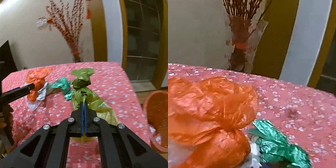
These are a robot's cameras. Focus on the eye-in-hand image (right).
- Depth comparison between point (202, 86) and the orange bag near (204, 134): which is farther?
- Point (202, 86) is farther.
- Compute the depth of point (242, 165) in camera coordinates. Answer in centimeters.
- The depth is 15.3 centimeters.
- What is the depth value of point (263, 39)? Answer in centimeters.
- About 86.1 centimeters from the camera.
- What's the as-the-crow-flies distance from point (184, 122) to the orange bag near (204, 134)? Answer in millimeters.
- Somewhere around 19 millimeters.
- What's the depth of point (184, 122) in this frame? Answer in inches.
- I'd estimate 5.3 inches.
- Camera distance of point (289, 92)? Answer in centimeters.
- Around 42.8 centimeters.
